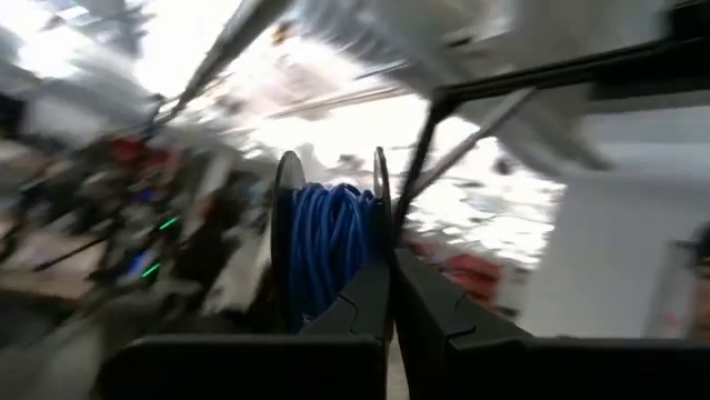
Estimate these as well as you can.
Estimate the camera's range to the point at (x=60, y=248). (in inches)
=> Close to 83.3 inches.
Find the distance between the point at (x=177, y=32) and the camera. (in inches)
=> It's 161.0 inches away.
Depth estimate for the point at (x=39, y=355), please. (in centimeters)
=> Roughly 242.8 centimeters from the viewpoint.
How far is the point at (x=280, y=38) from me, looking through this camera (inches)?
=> Looks like 148.2 inches.
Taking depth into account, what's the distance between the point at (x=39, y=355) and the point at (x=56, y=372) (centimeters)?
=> Roughly 20.8 centimeters.
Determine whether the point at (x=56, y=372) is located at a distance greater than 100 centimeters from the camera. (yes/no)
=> yes
